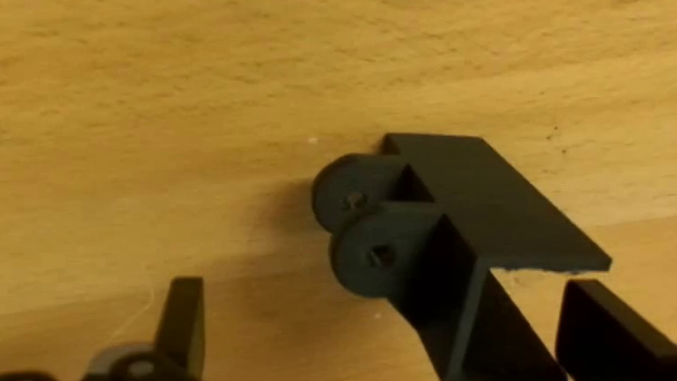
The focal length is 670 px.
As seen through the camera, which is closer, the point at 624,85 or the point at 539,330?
the point at 624,85

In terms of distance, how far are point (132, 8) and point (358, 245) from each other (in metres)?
0.091

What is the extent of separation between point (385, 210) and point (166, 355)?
0.213 ft

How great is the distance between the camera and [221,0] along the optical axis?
0.605 ft

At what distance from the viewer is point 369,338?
244 millimetres

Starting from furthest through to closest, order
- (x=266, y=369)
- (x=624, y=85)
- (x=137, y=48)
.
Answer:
(x=266, y=369) > (x=624, y=85) > (x=137, y=48)

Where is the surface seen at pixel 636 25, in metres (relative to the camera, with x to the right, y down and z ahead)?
(0.087, -0.049, 0.211)

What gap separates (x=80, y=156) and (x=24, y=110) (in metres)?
0.021

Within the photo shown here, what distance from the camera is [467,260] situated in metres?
0.148

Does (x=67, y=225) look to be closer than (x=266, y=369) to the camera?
Yes

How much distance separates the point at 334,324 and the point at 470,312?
0.097 m

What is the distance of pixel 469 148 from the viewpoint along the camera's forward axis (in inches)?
8.05

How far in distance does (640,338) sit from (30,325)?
183 mm

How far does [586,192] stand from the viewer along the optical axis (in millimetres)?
234

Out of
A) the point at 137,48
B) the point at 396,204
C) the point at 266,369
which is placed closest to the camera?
the point at 396,204

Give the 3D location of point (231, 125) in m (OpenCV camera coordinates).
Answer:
(-0.032, -0.020, 0.200)

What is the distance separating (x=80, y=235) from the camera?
8.12 inches

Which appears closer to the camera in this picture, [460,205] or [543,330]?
[460,205]

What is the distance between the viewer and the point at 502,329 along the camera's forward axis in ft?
0.561

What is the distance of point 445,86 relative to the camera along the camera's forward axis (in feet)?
0.682

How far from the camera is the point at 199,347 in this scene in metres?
0.140

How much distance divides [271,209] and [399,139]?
4.6 centimetres

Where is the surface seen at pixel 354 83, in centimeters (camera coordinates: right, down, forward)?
(0.4, -3.2, 20.2)
